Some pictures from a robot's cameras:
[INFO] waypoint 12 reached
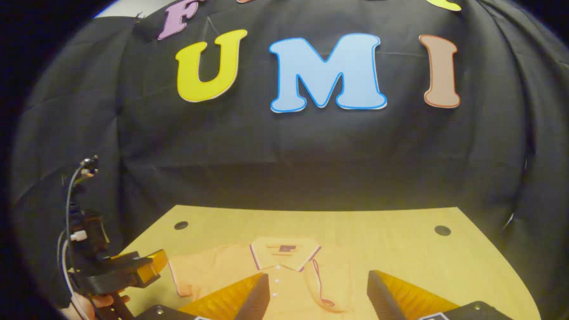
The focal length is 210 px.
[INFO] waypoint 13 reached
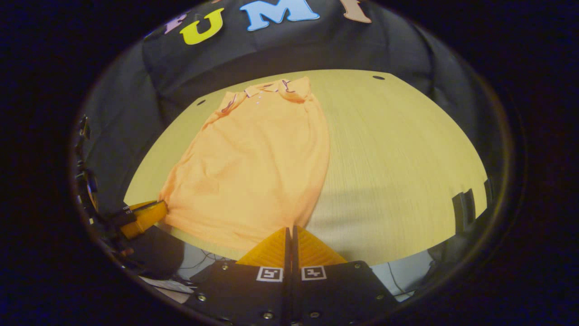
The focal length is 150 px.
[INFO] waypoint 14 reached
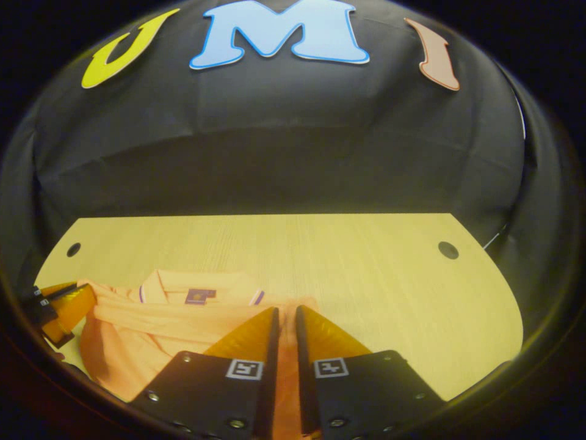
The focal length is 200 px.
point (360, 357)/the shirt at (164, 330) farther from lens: The shirt at (164, 330).
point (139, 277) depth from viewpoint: 22 cm.
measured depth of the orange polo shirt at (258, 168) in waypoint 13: 21 cm.
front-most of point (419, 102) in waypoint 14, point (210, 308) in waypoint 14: Point (210, 308) in waypoint 14.
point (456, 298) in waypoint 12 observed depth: 19 cm.
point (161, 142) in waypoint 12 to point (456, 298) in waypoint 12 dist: 109 cm.
